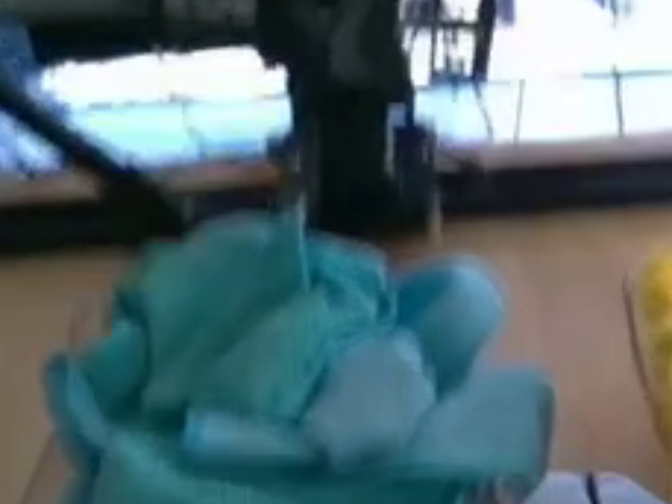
How far would I have to move to get from the point at (x=435, y=221) to the point at (x=388, y=48) in a straight line?
Options: 6.4 cm | 22.0 cm | 40.6 cm | 11.9 cm
Answer:
22.0 cm
Which is the far one, the point at (x=154, y=244) or the point at (x=388, y=48)?
Options: the point at (x=154, y=244) | the point at (x=388, y=48)
Answer:
the point at (x=154, y=244)
What's the range from the camera to the point at (x=435, y=221)?
Options: 73.0 cm | 26.0 cm | 15.5 cm | 43.6 cm
Answer:
73.0 cm
How far from the camera would you say the point at (x=388, y=200) is?
Options: 71.9 cm | 35.5 cm
Answer:
71.9 cm
Out of the point at (x=309, y=332) and the point at (x=121, y=479), which is closer in?
Options: the point at (x=121, y=479) | the point at (x=309, y=332)
Answer:
the point at (x=121, y=479)
Quick one: depth of the point at (x=605, y=376)?
Options: 27.7 cm | 199.2 cm | 103.2 cm | 53.4 cm
Answer:
53.4 cm
From the point at (x=154, y=244), how far is the point at (x=388, y=200)?
Options: 17.9 cm | 8.3 cm
Answer:
17.9 cm
